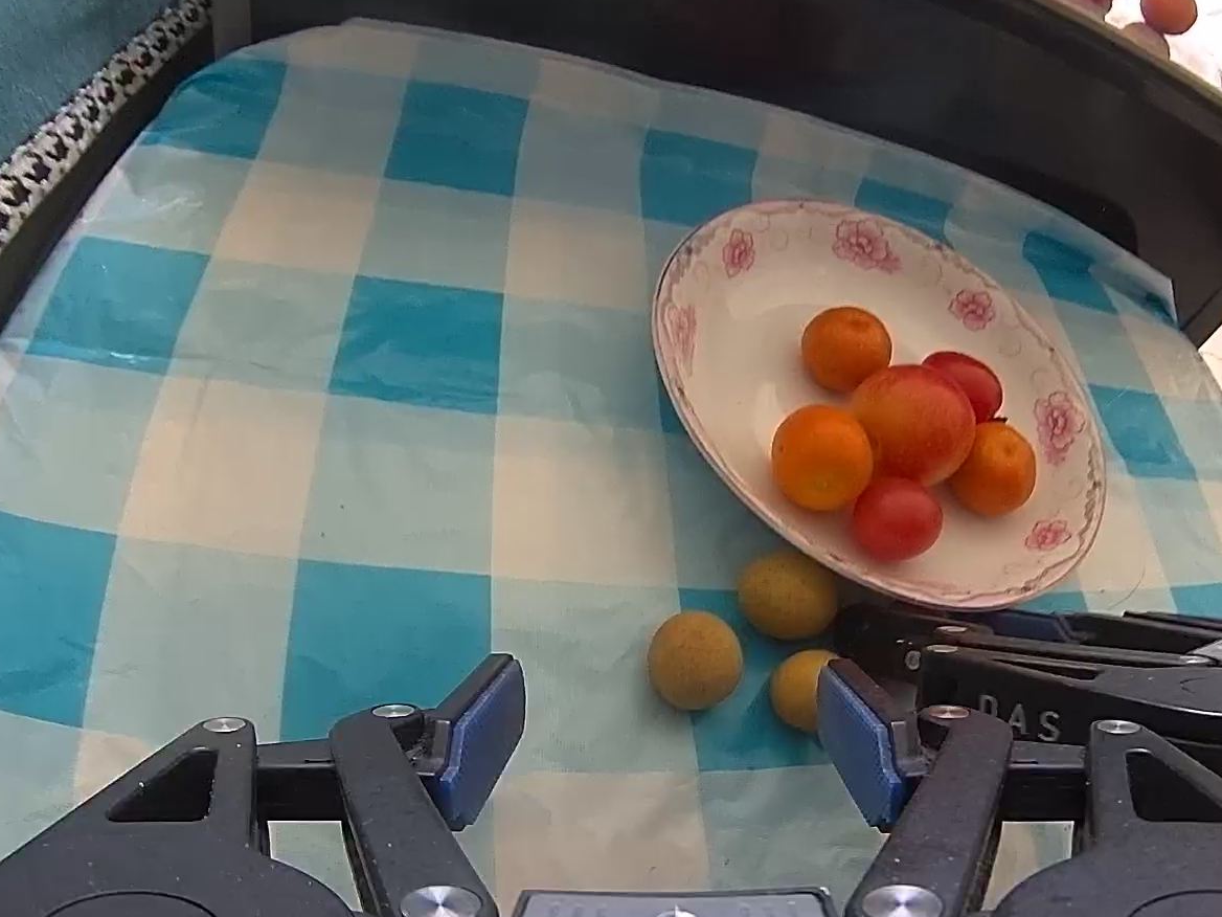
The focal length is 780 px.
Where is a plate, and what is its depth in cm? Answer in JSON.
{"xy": [739, 294], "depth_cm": 29.5}
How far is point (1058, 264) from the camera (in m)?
0.402
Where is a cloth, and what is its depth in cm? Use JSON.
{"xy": [320, 422], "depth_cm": 22.4}
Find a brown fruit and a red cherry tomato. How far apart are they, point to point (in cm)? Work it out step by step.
Brown fruit: pixel (1169, 5), depth: about 32.1 cm
Red cherry tomato: pixel (896, 516), depth: about 23.8 cm
Offset across the image: about 36.6 cm
Depth offset = 32.1 - 23.8 = 8.3 cm
Distance = sqrt(offset across the image^2 + depth offset^2) = sqrt(36.6^2 + 8.3^2) = 37.5 cm
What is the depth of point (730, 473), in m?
0.221
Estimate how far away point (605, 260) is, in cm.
30.3
